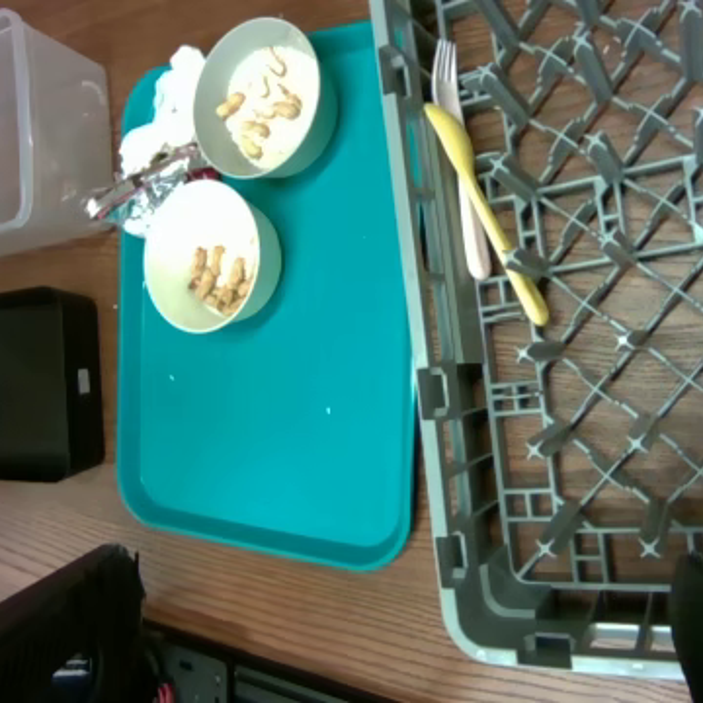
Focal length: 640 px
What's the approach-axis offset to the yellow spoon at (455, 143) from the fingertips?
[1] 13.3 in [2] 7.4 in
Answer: 1
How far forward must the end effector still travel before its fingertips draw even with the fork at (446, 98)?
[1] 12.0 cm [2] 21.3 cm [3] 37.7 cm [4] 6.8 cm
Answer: 3
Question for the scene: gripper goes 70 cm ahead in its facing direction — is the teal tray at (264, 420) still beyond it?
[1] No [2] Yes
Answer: 1
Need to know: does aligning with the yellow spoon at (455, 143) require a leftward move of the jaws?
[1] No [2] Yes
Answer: 1
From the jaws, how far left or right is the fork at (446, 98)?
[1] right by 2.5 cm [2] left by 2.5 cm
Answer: 1
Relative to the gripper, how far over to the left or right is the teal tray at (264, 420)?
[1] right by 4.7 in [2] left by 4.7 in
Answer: 2
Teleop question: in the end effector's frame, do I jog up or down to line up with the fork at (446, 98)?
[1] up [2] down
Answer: 1
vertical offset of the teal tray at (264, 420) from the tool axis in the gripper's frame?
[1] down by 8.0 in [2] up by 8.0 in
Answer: 1
